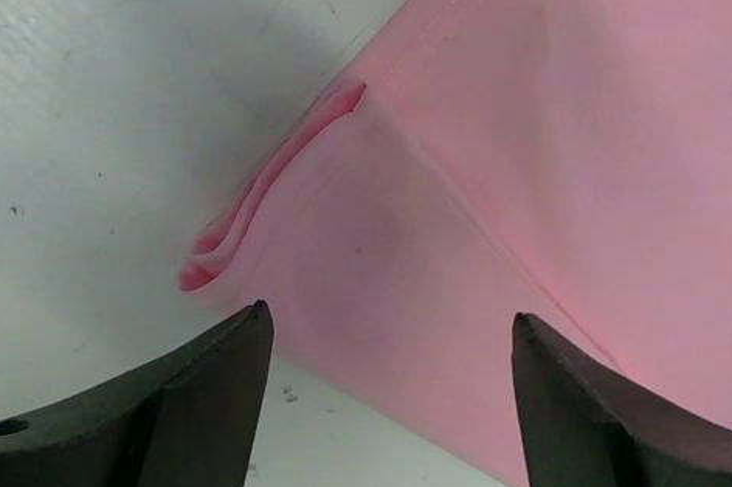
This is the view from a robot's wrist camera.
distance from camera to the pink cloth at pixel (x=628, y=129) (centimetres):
24.0
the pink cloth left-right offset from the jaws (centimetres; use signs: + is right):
8.9
